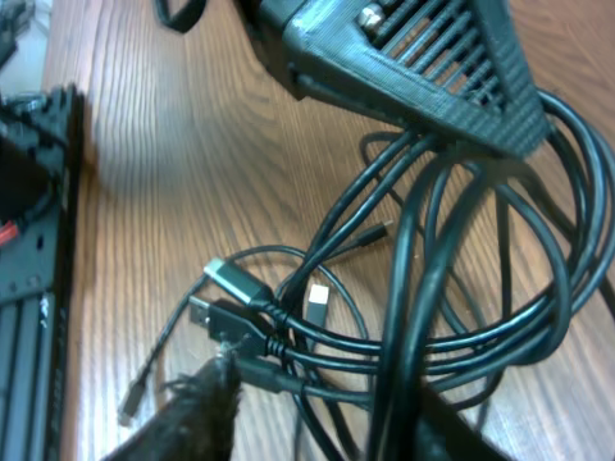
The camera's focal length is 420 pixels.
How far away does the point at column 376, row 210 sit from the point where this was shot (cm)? 33.4 centimeters.
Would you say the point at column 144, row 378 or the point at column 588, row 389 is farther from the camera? The point at column 144, row 378.
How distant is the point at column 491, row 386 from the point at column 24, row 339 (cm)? 33.8 centimeters.
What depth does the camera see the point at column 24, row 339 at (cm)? 32.0 centimeters.
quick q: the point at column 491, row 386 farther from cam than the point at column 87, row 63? No.
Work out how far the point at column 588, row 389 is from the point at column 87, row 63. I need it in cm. 58.7 centimeters.
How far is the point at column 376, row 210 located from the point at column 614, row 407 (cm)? 20.0 centimeters.
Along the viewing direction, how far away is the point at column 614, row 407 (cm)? 24.2 centimeters.
